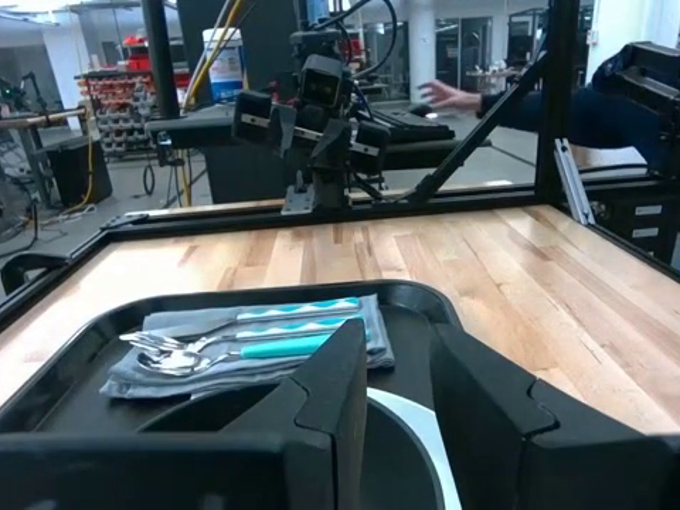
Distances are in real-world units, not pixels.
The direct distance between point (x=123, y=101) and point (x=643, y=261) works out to 4.63 m.
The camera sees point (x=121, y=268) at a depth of 0.62 m.
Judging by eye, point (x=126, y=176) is 4.16 m from the camera.
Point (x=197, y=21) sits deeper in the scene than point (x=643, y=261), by 0.93 m.
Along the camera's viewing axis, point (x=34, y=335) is 0.48 m out.
